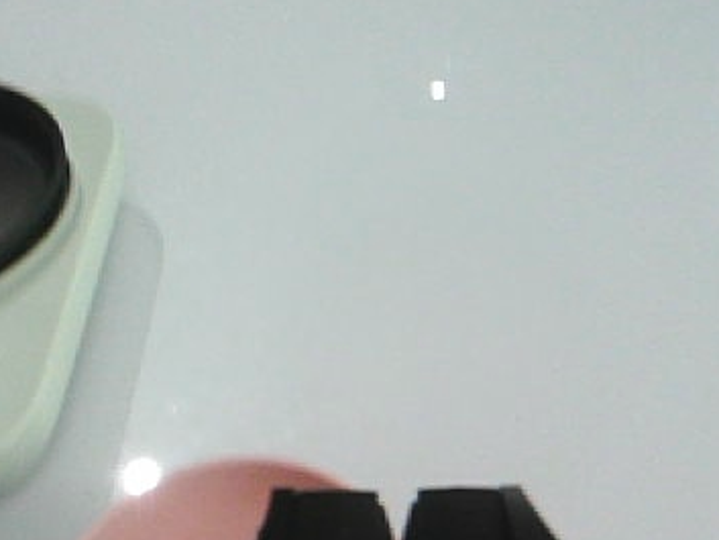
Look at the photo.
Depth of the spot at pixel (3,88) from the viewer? Seen from the camera, the spot at pixel (3,88) lies at a depth of 21.5in.
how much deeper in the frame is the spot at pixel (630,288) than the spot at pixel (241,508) Relative to the camera, the spot at pixel (630,288) is deeper than the spot at pixel (241,508) by 5.1in.
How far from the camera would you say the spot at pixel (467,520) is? Seen from the camera, the spot at pixel (467,520) lies at a depth of 4.2in.
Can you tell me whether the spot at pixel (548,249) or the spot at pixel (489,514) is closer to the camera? Comparing the spot at pixel (548,249) and the spot at pixel (489,514), the smaller distance from the camera belongs to the spot at pixel (489,514).
